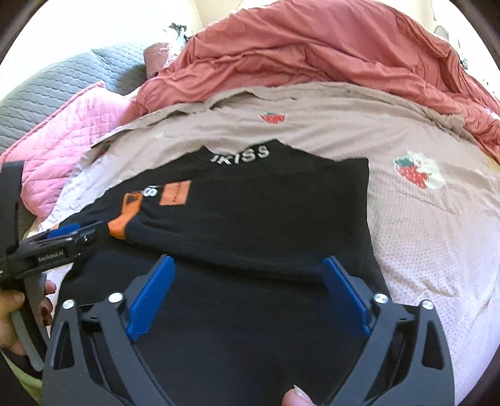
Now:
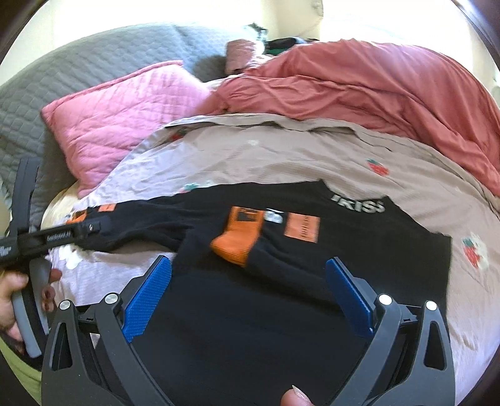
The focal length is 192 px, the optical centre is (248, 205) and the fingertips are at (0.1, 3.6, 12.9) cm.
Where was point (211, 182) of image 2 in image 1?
[119, 181]
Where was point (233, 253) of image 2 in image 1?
[118, 231]
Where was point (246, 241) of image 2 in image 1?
[126, 218]
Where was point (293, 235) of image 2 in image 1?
[166, 202]
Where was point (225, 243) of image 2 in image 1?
[114, 224]
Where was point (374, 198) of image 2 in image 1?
[253, 145]
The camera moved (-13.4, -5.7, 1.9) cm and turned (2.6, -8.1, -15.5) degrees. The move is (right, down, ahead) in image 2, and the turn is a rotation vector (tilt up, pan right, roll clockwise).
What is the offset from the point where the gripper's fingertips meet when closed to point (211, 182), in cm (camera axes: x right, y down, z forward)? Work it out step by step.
Same point in image 1: (119, 181)
Lens distortion: too large to triangulate
Depth by eye: about 37.3 cm
Right of the camera: about -7.3 cm
Down from the camera: about -4.6 cm
Offset = (right, down, depth) - fingertips = (-7.3, -4.6, 37.3) - (0.1, 3.6, 12.9) = (-7.4, -8.2, 24.4) cm
Between the fingers? no
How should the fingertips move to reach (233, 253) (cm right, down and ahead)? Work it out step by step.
Same point in image 1: (118, 231)
Lens distortion: too large to triangulate
Depth by eye: about 22.3 cm
Right of the camera = (x - centre x) * depth / focal length = (233 - 248) * 22.3 / 192 = -1.7 cm
Down from the camera = (y - centre y) * depth / focal length = (253 - 205) * 22.3 / 192 = 5.6 cm
Offset = (right, down, depth) - fingertips = (-1.7, 5.6, 22.3) - (0.1, 3.6, 12.9) = (-1.8, 2.0, 9.4) cm
Between the fingers? no
